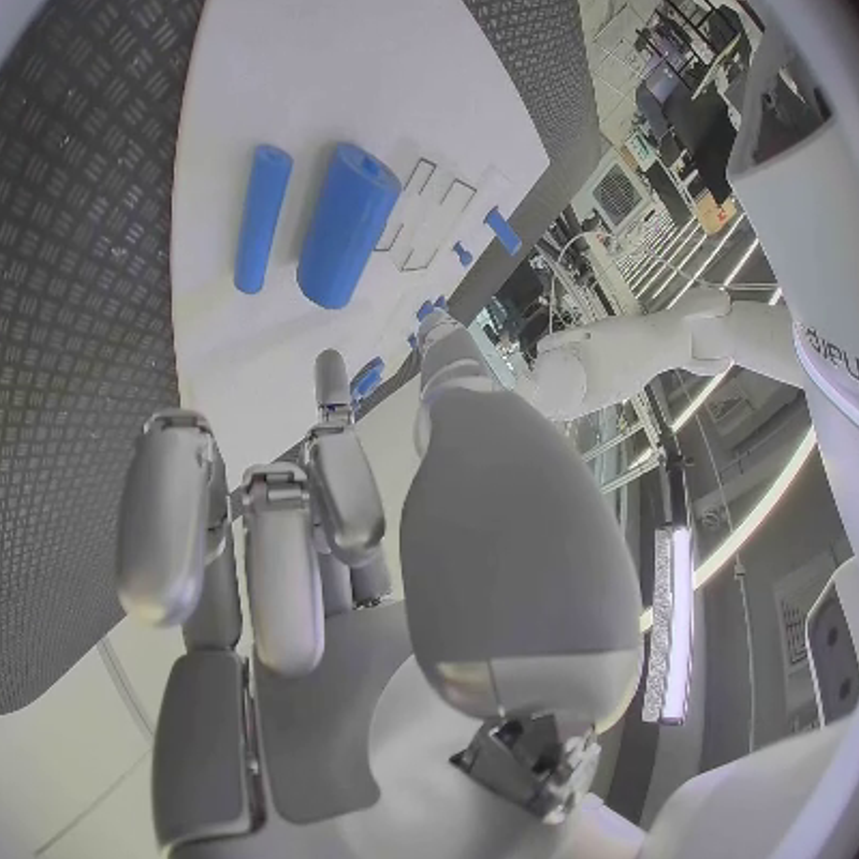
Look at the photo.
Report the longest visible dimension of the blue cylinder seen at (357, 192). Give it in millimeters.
64 mm.
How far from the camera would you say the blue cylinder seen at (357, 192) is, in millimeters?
103 mm.
